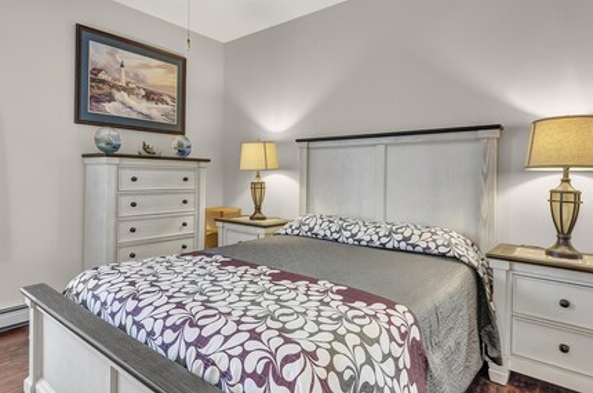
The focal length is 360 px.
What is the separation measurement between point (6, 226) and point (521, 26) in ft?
12.1

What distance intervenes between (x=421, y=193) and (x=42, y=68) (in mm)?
2930

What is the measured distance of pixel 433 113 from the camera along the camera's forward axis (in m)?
2.63

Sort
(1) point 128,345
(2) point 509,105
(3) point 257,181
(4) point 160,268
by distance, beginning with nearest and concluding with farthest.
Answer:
1. (1) point 128,345
2. (4) point 160,268
3. (2) point 509,105
4. (3) point 257,181

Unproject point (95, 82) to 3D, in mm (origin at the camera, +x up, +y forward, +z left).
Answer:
(949, 2843, 1659)

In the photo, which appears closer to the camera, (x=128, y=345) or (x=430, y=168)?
(x=128, y=345)

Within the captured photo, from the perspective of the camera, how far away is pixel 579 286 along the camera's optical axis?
1.84 m

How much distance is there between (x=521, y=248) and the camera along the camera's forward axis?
2.21 m

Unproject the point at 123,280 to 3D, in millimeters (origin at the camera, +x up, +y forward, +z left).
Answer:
(-343, 1475, 717)

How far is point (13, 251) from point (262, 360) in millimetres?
2478

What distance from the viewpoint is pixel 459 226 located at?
247 cm

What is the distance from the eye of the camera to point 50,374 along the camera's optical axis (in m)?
1.53

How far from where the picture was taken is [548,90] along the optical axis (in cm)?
222

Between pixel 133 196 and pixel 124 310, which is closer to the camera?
pixel 124 310

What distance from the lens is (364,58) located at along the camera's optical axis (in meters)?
2.94

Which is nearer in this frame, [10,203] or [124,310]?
[124,310]

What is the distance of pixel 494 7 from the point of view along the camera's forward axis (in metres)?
2.37

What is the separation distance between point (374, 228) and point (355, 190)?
54 cm

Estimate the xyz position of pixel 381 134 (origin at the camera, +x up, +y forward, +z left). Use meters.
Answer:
(0.48, 2.77, -0.64)

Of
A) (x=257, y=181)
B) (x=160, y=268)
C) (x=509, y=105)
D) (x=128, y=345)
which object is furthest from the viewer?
(x=257, y=181)

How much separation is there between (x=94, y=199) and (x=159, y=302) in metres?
1.87

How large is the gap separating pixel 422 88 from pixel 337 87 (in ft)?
2.41

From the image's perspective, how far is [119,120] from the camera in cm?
303
